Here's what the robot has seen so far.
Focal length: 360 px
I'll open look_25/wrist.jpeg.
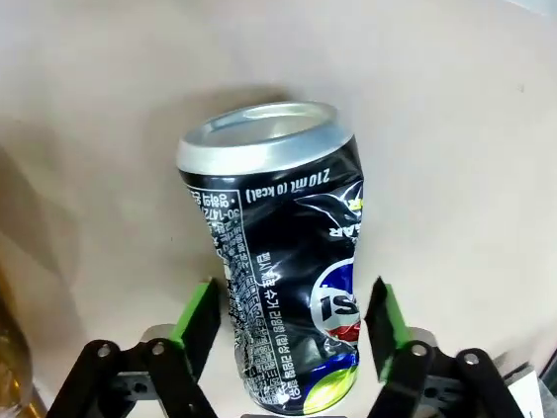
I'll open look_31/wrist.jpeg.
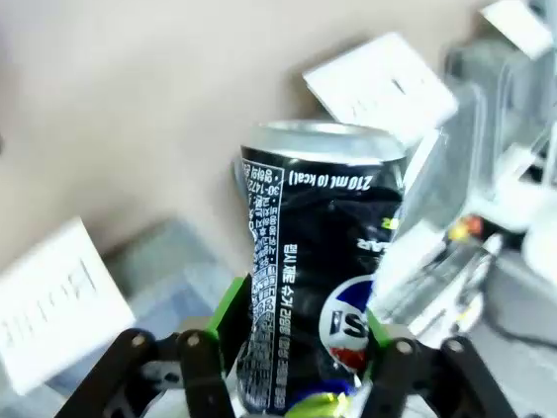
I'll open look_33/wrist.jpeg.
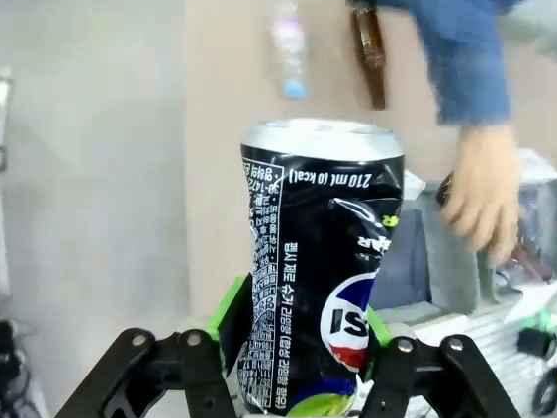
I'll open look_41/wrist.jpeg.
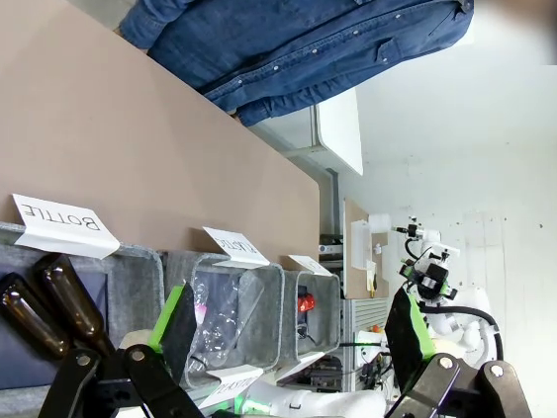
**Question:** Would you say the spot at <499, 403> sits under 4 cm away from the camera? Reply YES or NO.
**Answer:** NO

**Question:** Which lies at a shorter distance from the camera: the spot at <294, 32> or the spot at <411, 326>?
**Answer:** The spot at <411, 326>, I think.

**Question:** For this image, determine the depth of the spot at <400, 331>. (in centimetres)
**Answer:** Approximately 12.4 cm.

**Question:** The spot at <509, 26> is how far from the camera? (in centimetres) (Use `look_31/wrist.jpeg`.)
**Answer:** Depth: 36.1 cm.

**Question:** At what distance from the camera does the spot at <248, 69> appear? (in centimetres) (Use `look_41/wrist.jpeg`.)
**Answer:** Around 69.8 cm.

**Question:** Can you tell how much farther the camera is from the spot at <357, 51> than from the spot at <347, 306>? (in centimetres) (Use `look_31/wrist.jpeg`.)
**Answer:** Just about 15.3 cm.

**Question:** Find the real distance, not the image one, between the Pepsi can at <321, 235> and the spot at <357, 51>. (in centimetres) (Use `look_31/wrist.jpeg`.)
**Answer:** Somewhere around 21.3 cm.

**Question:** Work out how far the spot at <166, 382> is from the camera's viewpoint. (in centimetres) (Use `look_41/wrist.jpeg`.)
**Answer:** About 8.3 cm from the camera.

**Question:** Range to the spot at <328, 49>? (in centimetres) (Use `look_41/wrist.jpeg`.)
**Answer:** Roughly 63.6 cm.

